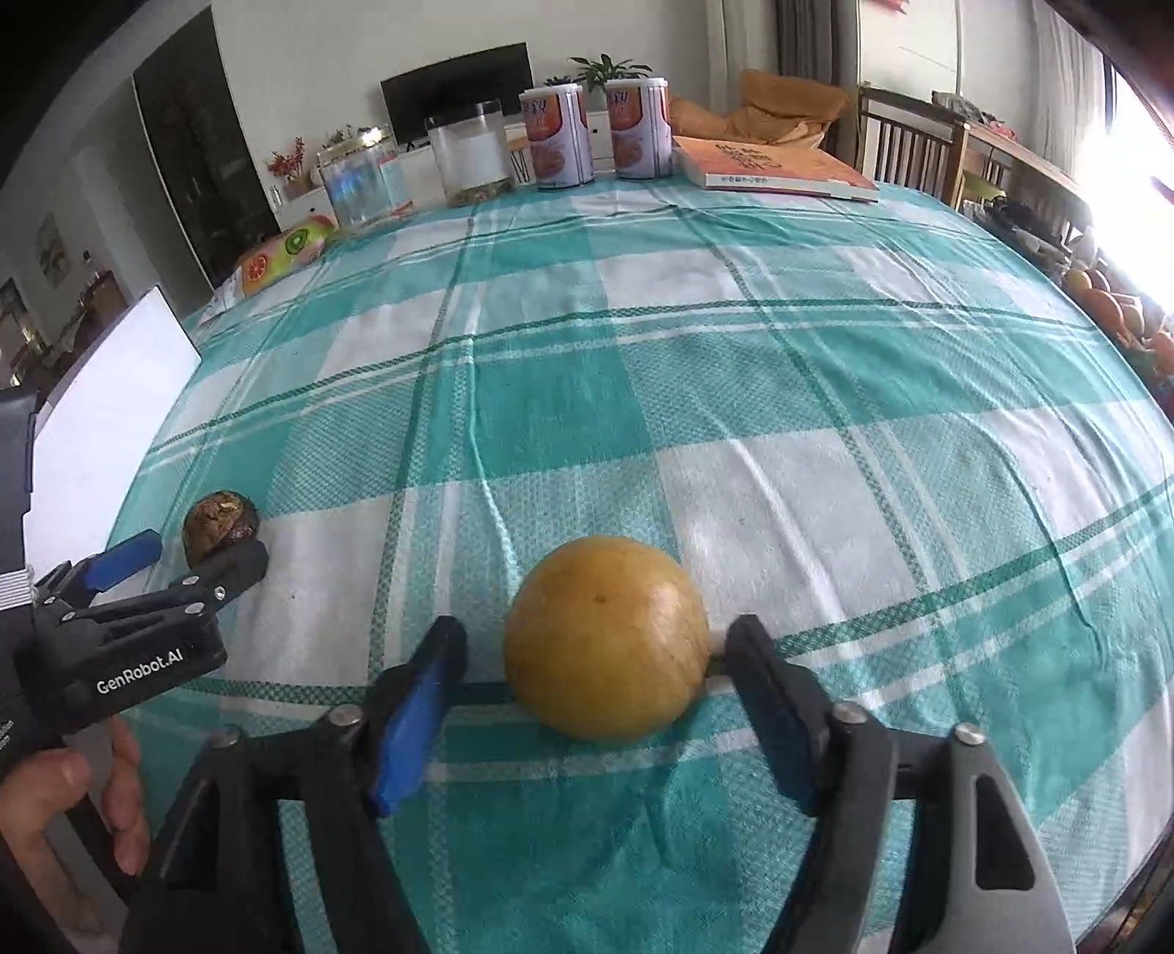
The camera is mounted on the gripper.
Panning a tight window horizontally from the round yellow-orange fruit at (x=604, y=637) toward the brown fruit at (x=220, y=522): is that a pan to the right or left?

left

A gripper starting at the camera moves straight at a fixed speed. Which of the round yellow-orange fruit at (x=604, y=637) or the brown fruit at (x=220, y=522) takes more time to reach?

the brown fruit

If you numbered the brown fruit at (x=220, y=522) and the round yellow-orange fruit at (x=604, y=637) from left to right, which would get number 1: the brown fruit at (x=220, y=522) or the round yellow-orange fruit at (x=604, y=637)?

the brown fruit

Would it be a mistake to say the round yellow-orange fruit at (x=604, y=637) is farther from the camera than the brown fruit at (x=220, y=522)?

yes

